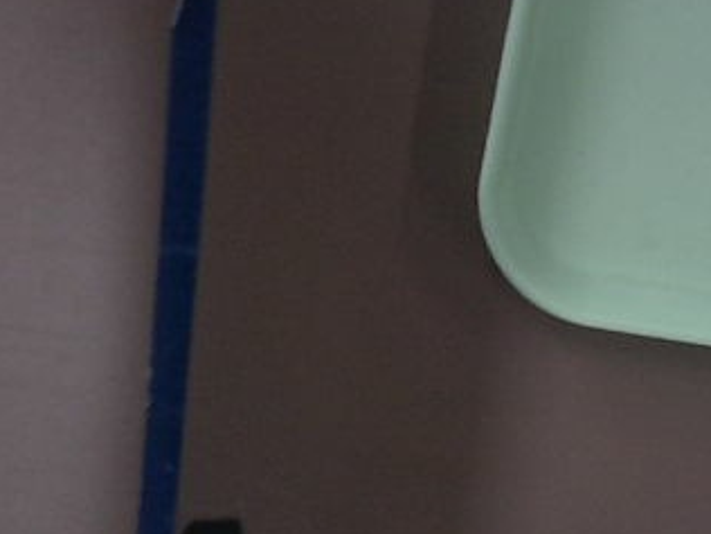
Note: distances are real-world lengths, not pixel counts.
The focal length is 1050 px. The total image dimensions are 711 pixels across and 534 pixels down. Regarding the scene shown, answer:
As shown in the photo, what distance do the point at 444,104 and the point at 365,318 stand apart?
0.195 feet

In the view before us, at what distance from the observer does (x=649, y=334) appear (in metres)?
0.257

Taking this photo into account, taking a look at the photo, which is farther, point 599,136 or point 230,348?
point 230,348

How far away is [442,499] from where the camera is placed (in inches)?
11.55

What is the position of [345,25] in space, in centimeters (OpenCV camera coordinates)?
(-0.2, -5.6, 24.9)

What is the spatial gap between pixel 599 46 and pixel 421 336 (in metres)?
0.087

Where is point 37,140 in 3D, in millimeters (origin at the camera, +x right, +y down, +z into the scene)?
(-75, -30, 262)

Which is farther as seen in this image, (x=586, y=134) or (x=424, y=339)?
(x=424, y=339)

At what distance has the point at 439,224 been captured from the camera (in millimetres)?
265

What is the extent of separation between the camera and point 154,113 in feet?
0.848

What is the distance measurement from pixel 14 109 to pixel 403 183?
0.093 m

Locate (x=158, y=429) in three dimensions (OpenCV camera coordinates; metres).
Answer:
(-0.052, 0.043, 0.289)

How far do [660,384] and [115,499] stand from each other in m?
0.152

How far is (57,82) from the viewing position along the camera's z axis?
25.7 cm

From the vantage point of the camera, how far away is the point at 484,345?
0.276 m

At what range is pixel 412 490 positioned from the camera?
0.960ft

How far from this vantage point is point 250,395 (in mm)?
284

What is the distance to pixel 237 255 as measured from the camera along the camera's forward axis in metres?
0.270

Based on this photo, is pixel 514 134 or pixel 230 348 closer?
pixel 514 134

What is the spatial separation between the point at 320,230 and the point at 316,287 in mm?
15

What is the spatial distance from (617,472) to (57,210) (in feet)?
0.535
